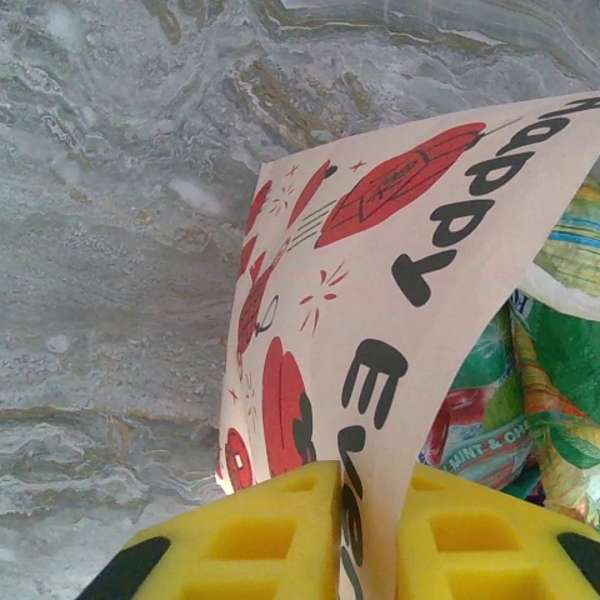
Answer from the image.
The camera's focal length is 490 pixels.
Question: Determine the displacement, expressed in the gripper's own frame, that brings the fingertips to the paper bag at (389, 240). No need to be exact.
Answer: 0.01 m right, 0.04 m up, 0.04 m forward.

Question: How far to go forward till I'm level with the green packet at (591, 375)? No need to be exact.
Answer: 0.06 m.

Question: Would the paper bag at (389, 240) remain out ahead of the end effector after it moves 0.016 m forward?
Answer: Yes.

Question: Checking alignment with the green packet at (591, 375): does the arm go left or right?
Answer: Right.

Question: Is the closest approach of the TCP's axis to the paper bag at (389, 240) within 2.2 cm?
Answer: No.

